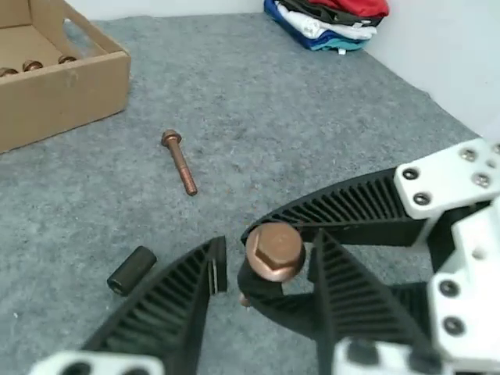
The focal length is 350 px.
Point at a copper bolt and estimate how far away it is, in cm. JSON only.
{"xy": [273, 250], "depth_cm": 12.4}
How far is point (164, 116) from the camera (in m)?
0.376
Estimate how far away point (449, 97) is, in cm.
61.4
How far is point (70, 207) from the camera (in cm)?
27.8
